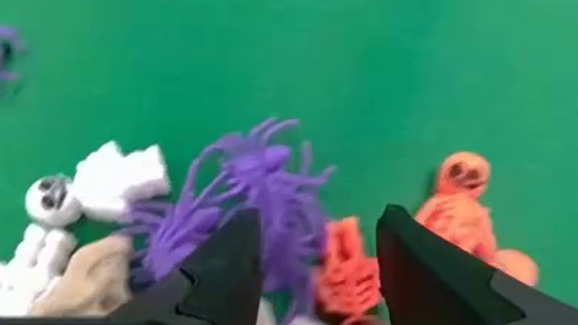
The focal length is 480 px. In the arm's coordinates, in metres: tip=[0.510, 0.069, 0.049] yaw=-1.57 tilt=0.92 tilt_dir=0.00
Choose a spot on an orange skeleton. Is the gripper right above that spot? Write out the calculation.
Orange skeleton: pixel (346, 266)
Going straight down, the gripper lands at: (313, 250)
Offset right in the picture ≈ 0.008 m
Offset up in the picture ≈ -0.004 m
Picture right, in the arm's axes = (cos(yaw), sin(yaw)) = (cos(-1.57), sin(-1.57)) = (0.001, -1.000)
Picture up, in the arm's axes = (-sin(yaw), cos(yaw)) = (1.000, 0.001)
Move = offset right · picture right + offset up · picture up = 0.008 · (0.001, -1.000) + (-0.004) · (1.000, 0.001) = (-0.004, -0.008) m
Target = tip + move = (0.510, 0.069) + (-0.004, -0.008) = (0.506, 0.061) m
Distance to move = √((-0.004)² + (-0.008)²) = 0.009 m
Lined up (within 0.02 m)? 0.009 < 0.02, so yes
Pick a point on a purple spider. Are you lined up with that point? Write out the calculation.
Purple spider: pixel (267, 158)
Going straight down, the gripper lands at: (313, 250)
Offset right in the picture ≈ -0.013 m
Offset up in the picture ≈ 0.027 m
Picture right, in the arm's axes = (cos(yaw), sin(yaw)) = (cos(-1.57), sin(-1.57)) = (0.001, -1.000)
Picture up, in the arm's axes = (-sin(yaw), cos(yaw)) = (1.000, 0.001)
Move = offset right · picture right + offset up · picture up = -0.013 · (0.001, -1.000) + 0.027 · (1.000, 0.001) = (0.027, 0.013) m
Target = tip + move = (0.510, 0.069) + (0.027, 0.013) = (0.537, 0.082) m
Distance to move = √(0.027² + 0.013²) = 0.030 m
Lined up (within 0.02 m)? 0.030 ≥ 0.02, so no
